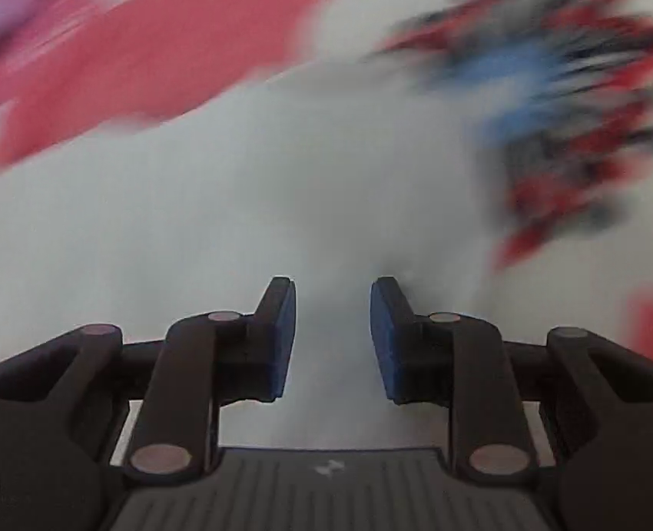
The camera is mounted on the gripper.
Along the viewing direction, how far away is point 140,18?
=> Close to 0.433 m.
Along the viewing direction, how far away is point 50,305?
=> Close to 0.270 m.
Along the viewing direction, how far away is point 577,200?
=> Close to 0.150 m.
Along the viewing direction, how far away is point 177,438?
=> Close to 0.066 m.
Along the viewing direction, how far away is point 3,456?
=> Close to 0.056 m.
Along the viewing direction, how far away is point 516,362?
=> Close to 0.090 m.
